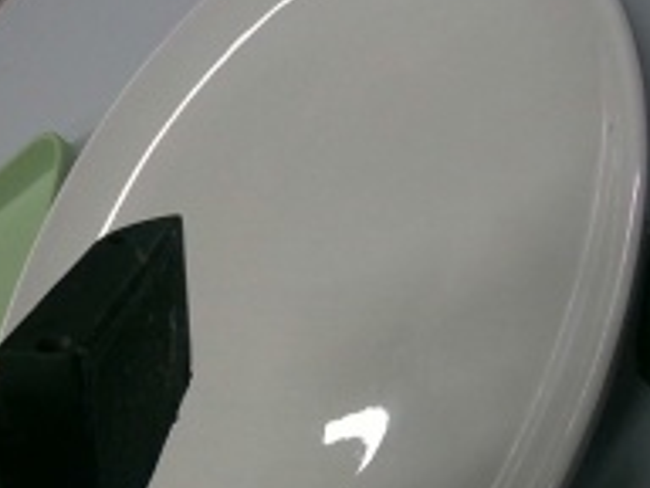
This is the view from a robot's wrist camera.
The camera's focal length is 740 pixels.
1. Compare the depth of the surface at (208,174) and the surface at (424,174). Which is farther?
The surface at (208,174).
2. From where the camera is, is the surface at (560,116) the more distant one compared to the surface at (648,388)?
Yes.
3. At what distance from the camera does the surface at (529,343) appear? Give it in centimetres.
Around 11.7 cm.
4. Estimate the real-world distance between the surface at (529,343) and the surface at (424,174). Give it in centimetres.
Around 4.5 cm.
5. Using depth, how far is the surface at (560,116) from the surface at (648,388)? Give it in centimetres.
Around 5.1 cm.
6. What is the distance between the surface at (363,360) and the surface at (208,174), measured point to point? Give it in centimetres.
Around 8.7 cm.
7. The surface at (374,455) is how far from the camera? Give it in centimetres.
Around 13.1 cm.
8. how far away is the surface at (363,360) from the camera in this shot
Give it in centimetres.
Around 14.1 cm.
